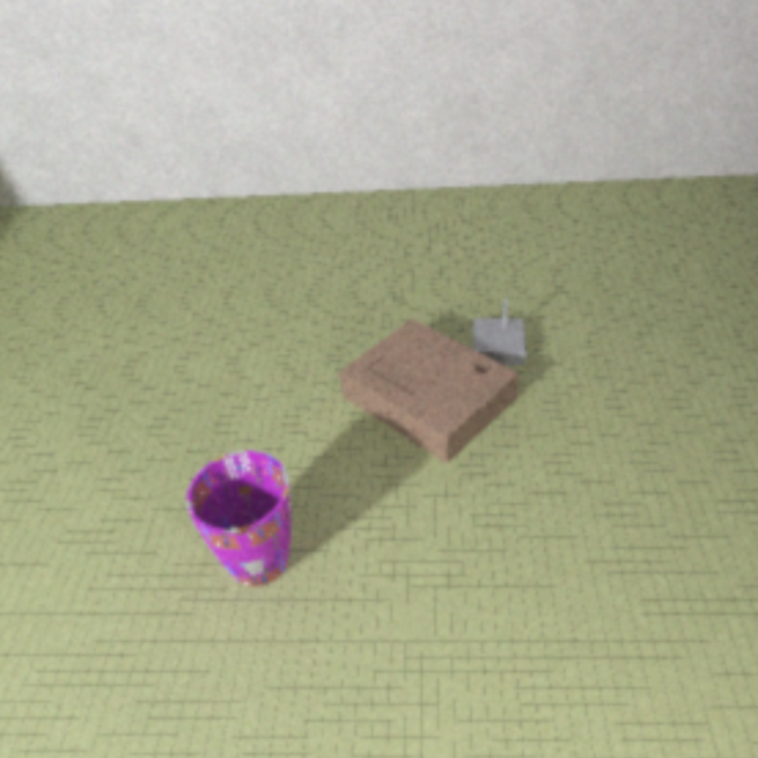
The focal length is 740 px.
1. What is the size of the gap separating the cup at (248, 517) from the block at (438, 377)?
about 0.173 m
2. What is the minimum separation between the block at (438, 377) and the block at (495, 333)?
about 0.014 m
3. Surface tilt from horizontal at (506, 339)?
about 3°
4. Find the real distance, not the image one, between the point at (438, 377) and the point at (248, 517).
about 0.264 m
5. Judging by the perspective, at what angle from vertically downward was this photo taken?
about 47°
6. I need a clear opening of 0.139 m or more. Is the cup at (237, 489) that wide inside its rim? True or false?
false
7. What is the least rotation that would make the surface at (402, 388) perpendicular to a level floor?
about 86°
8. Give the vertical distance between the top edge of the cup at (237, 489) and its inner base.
about 0.105 m
